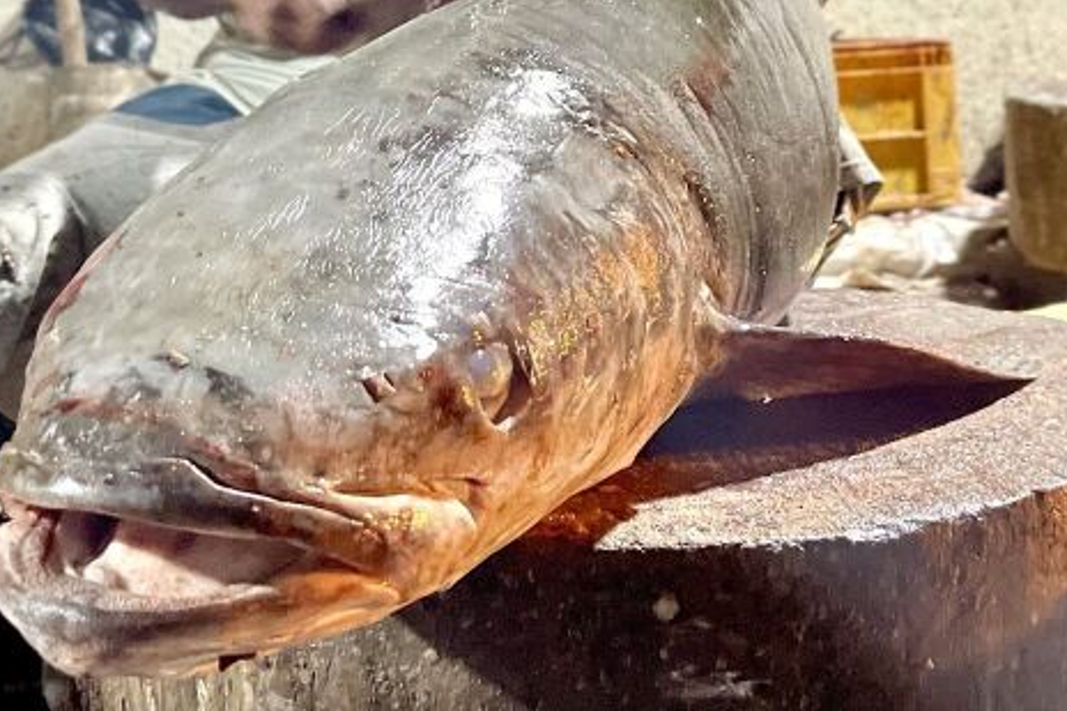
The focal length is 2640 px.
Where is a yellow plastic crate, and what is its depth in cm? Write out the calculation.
Location: (902, 116)
Endpoints: (877, 40), (934, 205)
Size in pixels = √((934 - 877)² + (205 - 40)²) = 175 px
Physical size ≈ 27.0 cm
Depth = focal length · physical size / size in pixels = 2640 · 27.0 / 175 = 407.3 cm
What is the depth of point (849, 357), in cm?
152.7
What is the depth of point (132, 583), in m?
1.193
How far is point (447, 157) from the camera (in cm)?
136.1
